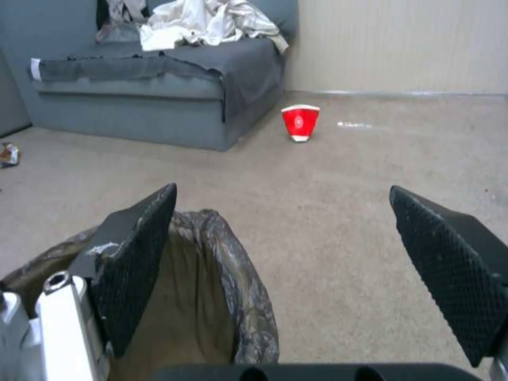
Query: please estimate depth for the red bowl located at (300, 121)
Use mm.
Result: Close to 1038 mm.
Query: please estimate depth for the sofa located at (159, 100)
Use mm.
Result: Close to 1084 mm.
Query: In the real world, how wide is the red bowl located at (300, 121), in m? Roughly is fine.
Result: Approximately 0.13 m.
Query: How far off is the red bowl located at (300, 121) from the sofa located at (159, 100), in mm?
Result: 592 mm
